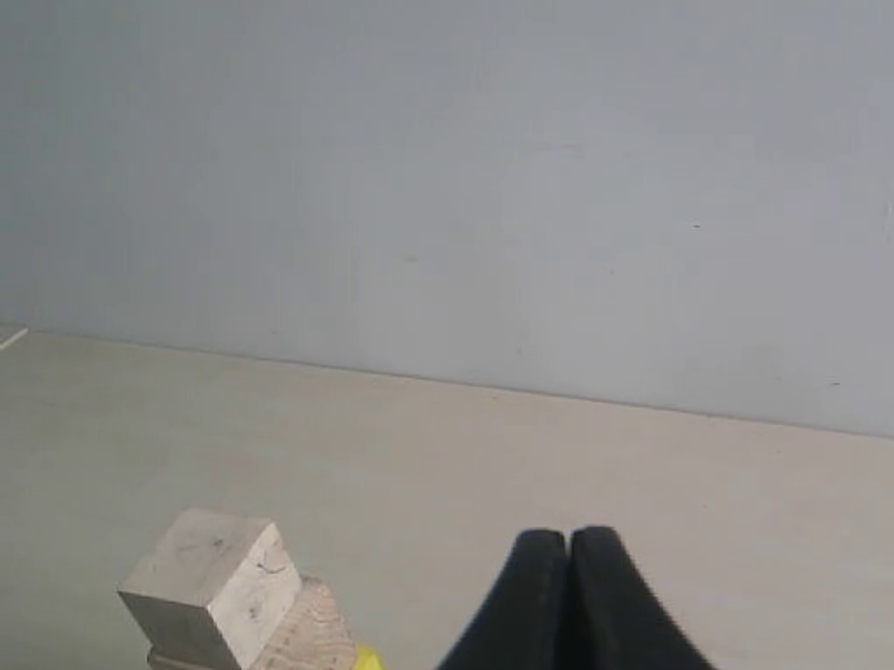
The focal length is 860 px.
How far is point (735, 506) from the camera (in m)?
0.600
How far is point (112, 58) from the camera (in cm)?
70.5
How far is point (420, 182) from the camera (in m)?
0.664
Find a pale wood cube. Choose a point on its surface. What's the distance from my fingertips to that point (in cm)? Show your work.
Where the fingertips would meet: at (568, 596), depth ≈ 12.0 cm
Pale wood cube: at (216, 586), depth ≈ 29.7 cm
Forward = object depth − fingertip depth = 29.7 − 12.0 = 17.7 cm
Right of the fingertips ≈ -11.8 cm
Down from the fingertips ≈ 4.6 cm
Total distance = √(forward² + right² + down²) = √(17.7² + (-11.8)² + 4.6²) = 21.8 cm
